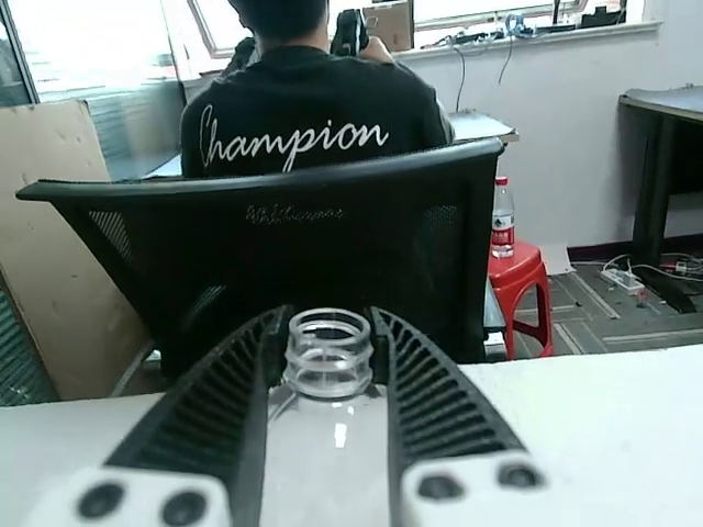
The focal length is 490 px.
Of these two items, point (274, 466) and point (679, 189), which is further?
point (679, 189)

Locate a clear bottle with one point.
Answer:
(328, 356)

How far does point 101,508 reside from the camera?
0.071 m

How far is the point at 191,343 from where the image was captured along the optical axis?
587mm

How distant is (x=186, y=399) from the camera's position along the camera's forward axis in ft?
0.320

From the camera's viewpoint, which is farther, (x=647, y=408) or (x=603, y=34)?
(x=603, y=34)

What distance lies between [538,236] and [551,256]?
0.125 metres

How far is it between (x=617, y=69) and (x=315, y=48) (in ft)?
5.240

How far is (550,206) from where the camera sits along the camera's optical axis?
2019 millimetres

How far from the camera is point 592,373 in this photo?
17.48 inches

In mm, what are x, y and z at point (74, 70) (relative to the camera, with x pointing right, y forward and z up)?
(-706, 1218, 474)

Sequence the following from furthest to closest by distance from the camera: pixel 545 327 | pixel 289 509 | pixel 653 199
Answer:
1. pixel 653 199
2. pixel 545 327
3. pixel 289 509

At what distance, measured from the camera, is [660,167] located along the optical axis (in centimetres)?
190.2

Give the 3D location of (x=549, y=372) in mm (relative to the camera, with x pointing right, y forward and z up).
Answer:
(172, 454, -100)

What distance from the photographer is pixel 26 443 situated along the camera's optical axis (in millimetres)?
466

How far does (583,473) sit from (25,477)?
17.68 inches

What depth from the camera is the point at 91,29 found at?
1.305m

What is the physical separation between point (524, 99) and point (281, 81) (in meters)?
1.480
